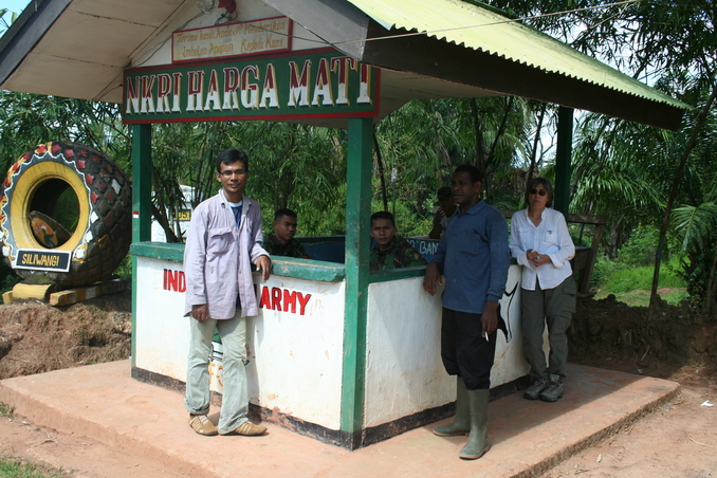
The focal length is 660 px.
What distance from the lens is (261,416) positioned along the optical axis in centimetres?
439

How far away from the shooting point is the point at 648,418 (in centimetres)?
504

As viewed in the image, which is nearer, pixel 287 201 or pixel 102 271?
pixel 102 271

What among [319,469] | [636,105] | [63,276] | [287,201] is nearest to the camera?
[319,469]

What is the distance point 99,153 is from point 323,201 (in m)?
3.84

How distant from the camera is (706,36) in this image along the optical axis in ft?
20.4

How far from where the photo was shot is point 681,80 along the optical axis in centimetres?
718

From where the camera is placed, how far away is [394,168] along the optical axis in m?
13.2

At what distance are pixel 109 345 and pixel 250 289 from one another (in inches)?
123

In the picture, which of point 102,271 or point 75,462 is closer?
point 75,462

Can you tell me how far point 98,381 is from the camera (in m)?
5.31

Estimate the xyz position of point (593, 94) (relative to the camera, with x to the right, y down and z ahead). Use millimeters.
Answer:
(1720, -1055, 4809)

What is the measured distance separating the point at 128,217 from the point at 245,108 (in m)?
2.70

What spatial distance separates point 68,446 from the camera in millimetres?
4332

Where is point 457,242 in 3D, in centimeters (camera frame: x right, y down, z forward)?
(61, 2, 407)

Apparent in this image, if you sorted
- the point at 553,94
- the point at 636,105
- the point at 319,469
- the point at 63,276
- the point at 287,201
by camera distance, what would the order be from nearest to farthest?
the point at 319,469 < the point at 553,94 < the point at 636,105 < the point at 63,276 < the point at 287,201

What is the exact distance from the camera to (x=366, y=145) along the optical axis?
3.84 metres

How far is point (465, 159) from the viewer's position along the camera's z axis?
58.2 ft

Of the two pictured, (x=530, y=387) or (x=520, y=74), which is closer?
(x=520, y=74)

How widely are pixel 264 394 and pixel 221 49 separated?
241 centimetres

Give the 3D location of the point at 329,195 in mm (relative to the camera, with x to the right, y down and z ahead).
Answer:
(-428, -646, 9688)

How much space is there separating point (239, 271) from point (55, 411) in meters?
1.80

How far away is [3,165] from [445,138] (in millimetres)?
6646
